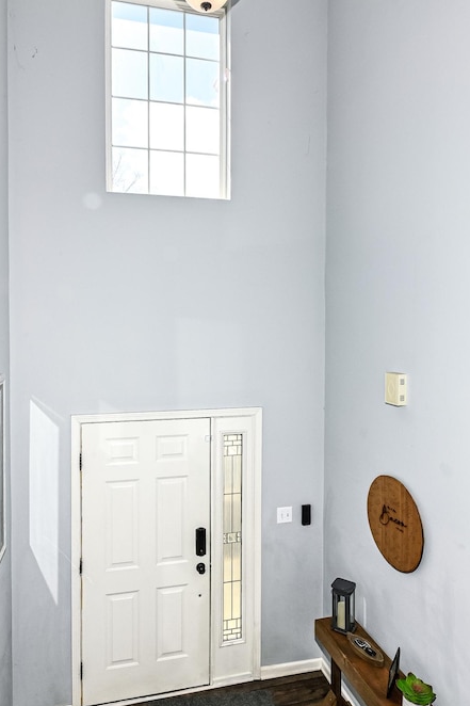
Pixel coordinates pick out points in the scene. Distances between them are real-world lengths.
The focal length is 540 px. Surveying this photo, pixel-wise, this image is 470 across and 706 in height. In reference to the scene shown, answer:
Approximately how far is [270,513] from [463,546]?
1.71 m

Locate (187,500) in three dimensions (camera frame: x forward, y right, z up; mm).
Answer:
(3775, -330, -1022)

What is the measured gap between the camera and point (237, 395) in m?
3.83

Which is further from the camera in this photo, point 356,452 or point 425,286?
point 356,452

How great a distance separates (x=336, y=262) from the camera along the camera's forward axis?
3.76 metres

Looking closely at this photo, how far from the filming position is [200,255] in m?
3.71

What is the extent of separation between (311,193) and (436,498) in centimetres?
232

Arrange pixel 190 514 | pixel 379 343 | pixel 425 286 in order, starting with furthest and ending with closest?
pixel 190 514 > pixel 379 343 > pixel 425 286

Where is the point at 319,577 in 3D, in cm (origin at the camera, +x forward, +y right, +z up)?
(406, 63, -168)

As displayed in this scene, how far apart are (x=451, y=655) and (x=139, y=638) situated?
82.9 inches

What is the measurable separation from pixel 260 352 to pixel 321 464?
3.19ft

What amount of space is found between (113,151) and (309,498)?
2848 mm

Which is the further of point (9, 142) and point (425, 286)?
point (9, 142)

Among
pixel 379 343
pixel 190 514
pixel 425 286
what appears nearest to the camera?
pixel 425 286

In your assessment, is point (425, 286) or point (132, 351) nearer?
point (425, 286)

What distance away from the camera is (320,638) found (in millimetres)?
3408

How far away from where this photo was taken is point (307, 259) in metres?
3.92

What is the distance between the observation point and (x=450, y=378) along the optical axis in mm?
2510

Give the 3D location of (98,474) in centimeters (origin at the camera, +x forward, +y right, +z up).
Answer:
(360, -90, -80)

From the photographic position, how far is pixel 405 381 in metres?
2.88

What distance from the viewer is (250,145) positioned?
3.78 meters

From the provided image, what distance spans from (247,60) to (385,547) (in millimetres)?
3351

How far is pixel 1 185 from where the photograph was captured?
312cm
